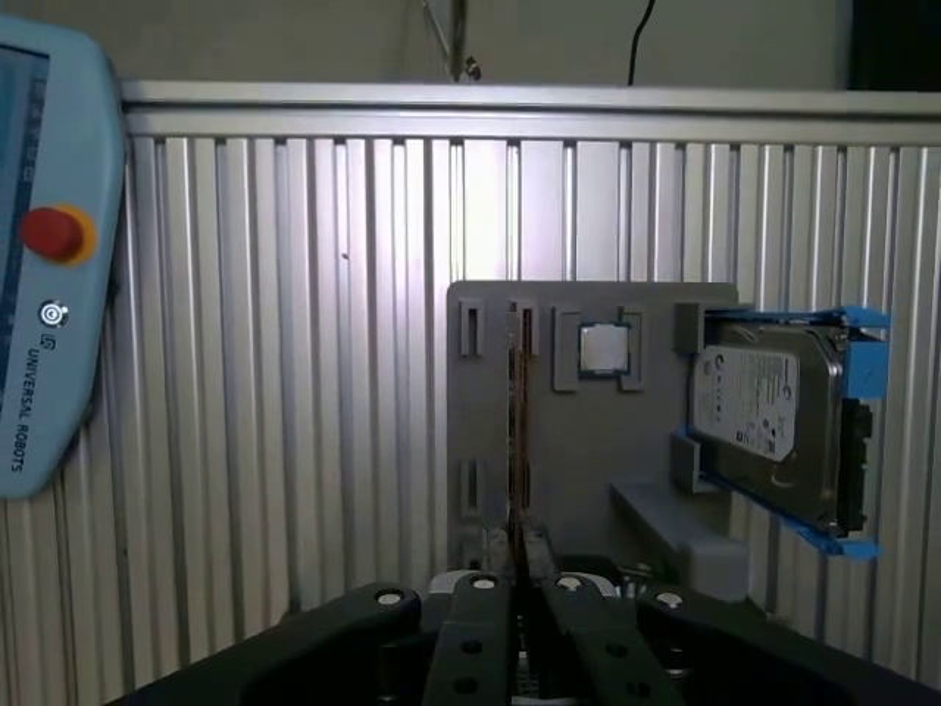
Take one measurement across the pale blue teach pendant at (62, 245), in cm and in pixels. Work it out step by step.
Real size ≈ 26.4 cm
Endpoints: (62, 30), (62, 456)
Size in pixels = 456 - 30 = 426 px
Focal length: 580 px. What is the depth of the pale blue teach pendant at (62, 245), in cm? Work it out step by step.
Distance = focal length * real size / size in pixels = 580 * 26.4 / 426 = 35.9 cm
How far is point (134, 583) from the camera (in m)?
0.408
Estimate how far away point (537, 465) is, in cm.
40.6
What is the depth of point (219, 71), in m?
1.096
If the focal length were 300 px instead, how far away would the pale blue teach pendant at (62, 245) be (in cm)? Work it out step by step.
Distance = focal length * real size / size in pixels = 300 * 26.4 / 426 = 18.6 cm
